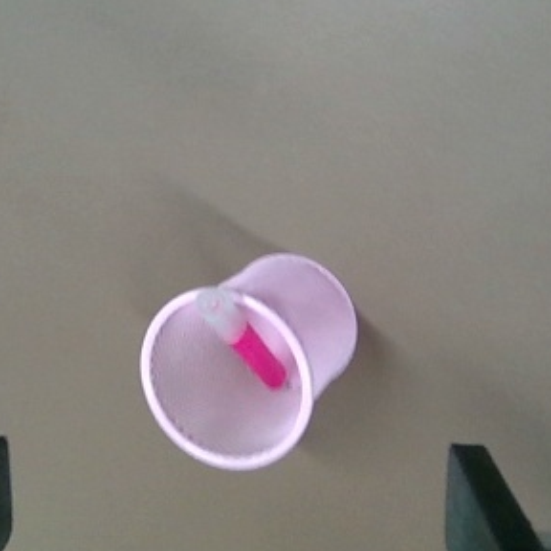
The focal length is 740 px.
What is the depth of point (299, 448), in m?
0.452
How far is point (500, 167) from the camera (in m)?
0.385
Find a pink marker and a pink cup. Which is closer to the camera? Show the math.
Pink marker: pixel (220, 308), depth ≈ 34.6 cm
Pink cup: pixel (220, 414), depth ≈ 39.5 cm
Comparison: 34.6 < 39.5
Closer: pink marker
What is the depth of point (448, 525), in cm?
15.0
